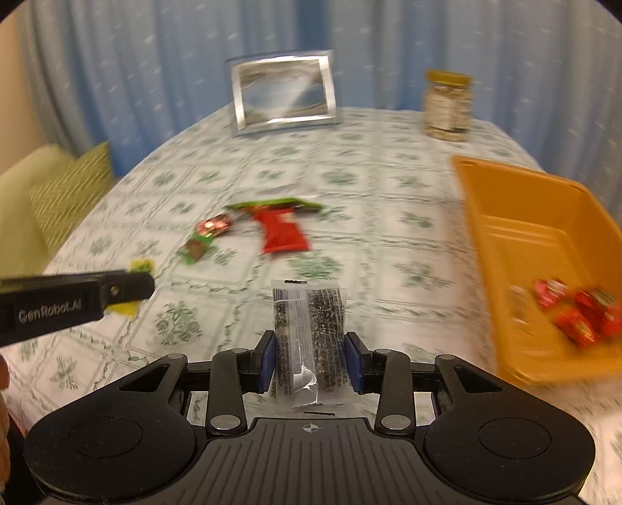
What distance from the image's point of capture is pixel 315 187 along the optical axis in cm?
37.5

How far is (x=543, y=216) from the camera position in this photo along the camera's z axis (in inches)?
11.08

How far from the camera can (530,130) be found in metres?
0.655

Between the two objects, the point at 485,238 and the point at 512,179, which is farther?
the point at 512,179

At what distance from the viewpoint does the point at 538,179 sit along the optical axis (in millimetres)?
262

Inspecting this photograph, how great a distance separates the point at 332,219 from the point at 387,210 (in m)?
0.066

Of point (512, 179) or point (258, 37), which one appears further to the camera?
point (258, 37)

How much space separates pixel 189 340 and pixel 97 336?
0.110 m

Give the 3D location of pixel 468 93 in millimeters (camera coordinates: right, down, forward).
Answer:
(310, -341, 430)

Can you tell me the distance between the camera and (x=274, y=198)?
333 millimetres

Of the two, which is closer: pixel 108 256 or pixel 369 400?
pixel 369 400

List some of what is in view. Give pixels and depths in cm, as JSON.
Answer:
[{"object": "orange basket", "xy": [525, 218], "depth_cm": 29.2}]

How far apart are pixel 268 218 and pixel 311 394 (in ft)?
0.684

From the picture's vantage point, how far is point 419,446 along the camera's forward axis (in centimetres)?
5.0

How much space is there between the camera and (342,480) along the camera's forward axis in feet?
0.134

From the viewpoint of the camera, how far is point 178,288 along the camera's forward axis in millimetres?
263

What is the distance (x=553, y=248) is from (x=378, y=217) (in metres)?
0.227

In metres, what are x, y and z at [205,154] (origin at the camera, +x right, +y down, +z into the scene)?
(-0.196, -0.215, 0.494)
